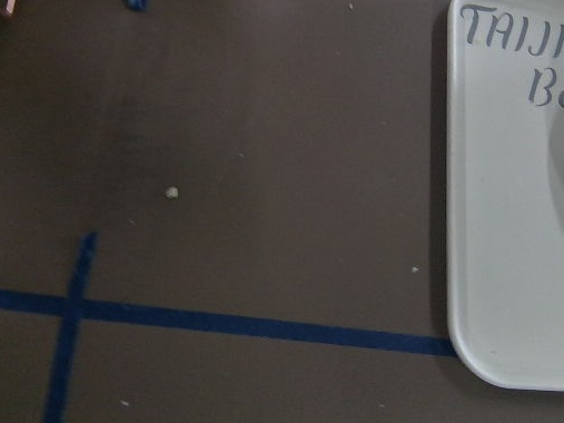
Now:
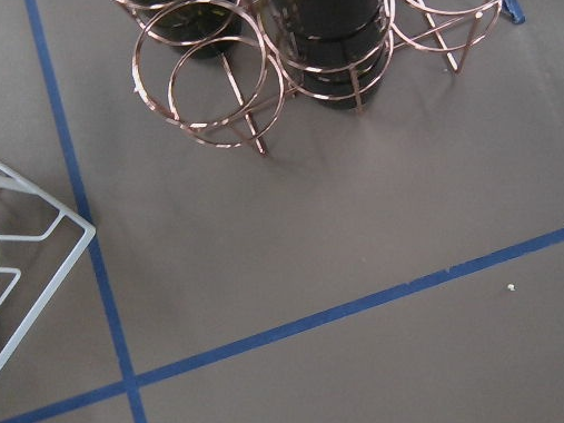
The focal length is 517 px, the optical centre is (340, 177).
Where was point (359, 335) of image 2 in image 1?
out of view
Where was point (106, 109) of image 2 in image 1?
out of view
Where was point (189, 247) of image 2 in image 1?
out of view
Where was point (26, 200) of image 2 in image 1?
out of view
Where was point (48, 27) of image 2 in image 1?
out of view
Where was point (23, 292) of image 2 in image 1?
out of view
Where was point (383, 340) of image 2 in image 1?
out of view
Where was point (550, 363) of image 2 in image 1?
out of view
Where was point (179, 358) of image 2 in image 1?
out of view
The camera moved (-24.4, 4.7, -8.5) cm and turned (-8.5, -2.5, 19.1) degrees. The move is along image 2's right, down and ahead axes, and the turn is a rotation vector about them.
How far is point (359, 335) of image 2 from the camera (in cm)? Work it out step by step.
Same point in image 1: out of view, so can't triangulate
Estimated depth ≈ 40.4 cm
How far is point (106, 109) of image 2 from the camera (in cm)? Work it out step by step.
Same point in image 1: out of view, so can't triangulate
Estimated depth ≈ 44.4 cm
